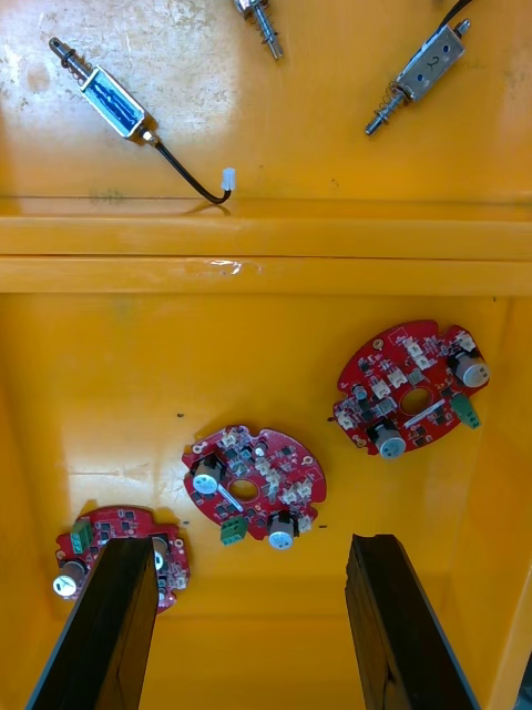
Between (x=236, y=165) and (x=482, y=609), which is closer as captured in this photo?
(x=236, y=165)

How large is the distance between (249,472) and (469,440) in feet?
0.47

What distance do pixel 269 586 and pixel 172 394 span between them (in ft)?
0.57

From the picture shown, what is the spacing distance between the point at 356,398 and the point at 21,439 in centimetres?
21.3

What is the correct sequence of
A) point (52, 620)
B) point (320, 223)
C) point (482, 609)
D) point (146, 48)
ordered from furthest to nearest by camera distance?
point (52, 620)
point (482, 609)
point (146, 48)
point (320, 223)

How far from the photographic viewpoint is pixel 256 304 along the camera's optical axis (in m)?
0.25

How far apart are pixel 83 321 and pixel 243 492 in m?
0.15

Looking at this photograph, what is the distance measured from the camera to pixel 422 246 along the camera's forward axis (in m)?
0.17

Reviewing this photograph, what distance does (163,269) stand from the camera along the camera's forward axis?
0.579ft

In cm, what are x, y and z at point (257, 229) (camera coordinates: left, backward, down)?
(-0.1, -17.1, -4.5)

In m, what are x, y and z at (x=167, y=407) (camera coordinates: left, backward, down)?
(0.054, -0.270, 0.039)

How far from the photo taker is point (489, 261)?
176 mm

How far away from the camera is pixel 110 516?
11.66 inches

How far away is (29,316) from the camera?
0.25 meters

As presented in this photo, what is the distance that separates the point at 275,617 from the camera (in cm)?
33.5

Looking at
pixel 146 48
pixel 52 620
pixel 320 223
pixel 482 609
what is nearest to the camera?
pixel 320 223

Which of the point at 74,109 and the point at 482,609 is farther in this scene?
the point at 482,609

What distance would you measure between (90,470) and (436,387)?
0.741ft

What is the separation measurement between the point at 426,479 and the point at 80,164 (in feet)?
0.93

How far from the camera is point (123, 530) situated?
0.983ft

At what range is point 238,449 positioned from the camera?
0.882 feet

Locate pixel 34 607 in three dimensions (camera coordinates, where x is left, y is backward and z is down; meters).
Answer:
(0.158, -0.308, 0.188)

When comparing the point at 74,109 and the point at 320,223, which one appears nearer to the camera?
the point at 320,223
